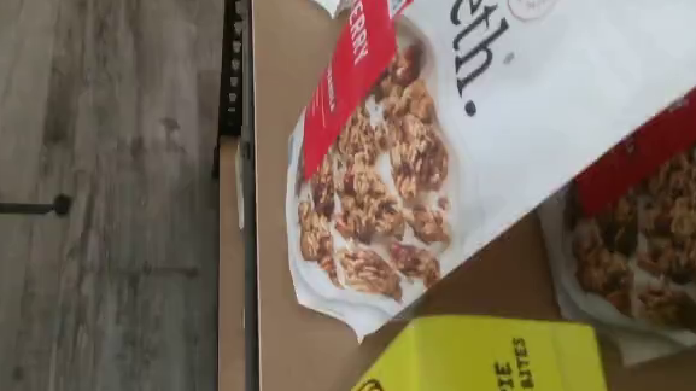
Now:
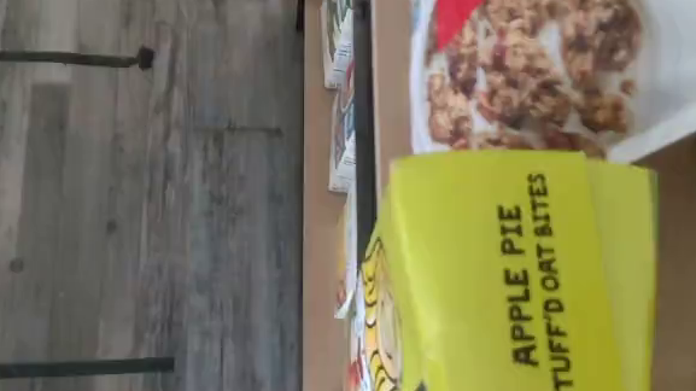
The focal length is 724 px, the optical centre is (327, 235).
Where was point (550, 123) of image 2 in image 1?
[392, 237]
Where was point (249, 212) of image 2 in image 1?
[163, 354]
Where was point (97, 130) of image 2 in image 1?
[8, 276]
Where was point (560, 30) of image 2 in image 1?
[390, 159]
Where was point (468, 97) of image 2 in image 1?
[328, 219]
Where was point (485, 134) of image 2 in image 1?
[344, 250]
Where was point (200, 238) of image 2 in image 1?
[112, 382]
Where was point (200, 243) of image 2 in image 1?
[112, 387]
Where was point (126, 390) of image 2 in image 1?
out of view
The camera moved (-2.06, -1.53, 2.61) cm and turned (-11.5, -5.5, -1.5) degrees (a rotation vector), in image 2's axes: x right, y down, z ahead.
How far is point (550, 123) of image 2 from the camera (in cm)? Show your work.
Same point in image 1: (392, 237)
Lens distortion: small
Corrected for the turn = (392, 237) rotated by (11.5, 5.5, 1.5) degrees = (467, 91)
Shift in x = 467 - 550 = -83 px
Pixels from centre = 467 - 327 = 140 px
Depth = (focal length * move right - pixels from centre * move ahead) / shift = (724 * (-2.06) - 140 * 2.61) / (-83) = (-1491.44 - 365.4) / (-83) = -1856.84 / (-83) = 22.4 cm
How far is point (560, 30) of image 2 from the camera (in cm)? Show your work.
Same point in image 1: (390, 159)
Lens distortion: small
Corrected for the turn = (390, 159) rotated by (11.5, 5.5, 1.5) degrees = (469, 7)
Shift in x = 469 - 560 = -91 px
Pixels from centre = 469 - 327 = 142 px
Depth = (focal length * move right - pixels from centre * move ahead) / shift = (724 * (-2.06) - 142 * 2.61) / (-91) = (-1491.44 - 370.62) / (-91) = -1862.06 / (-91) = 20.5 cm
